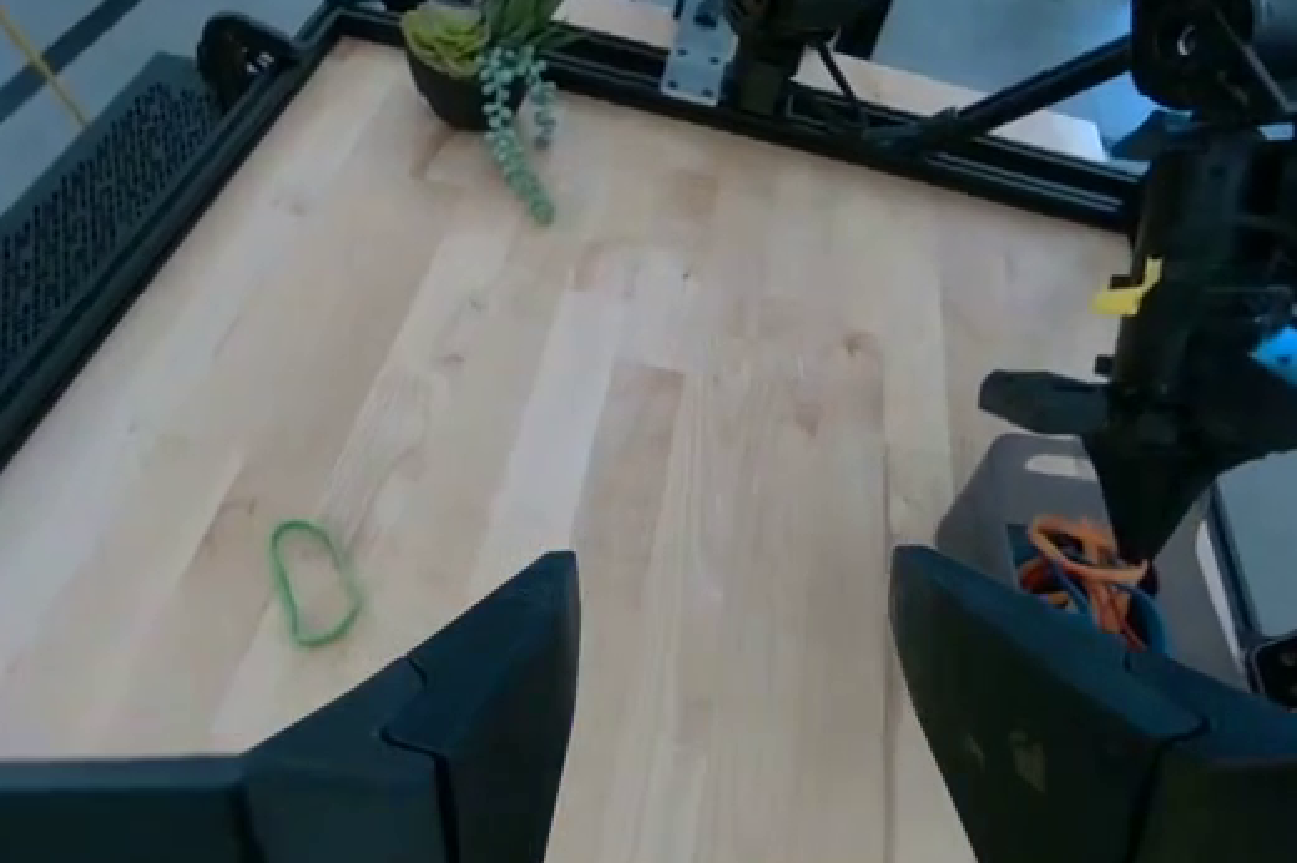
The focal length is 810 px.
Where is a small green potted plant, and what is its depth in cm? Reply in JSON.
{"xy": [475, 48], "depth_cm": 59.7}
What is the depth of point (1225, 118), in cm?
32.7
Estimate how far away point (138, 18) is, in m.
1.963
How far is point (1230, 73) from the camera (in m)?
0.321
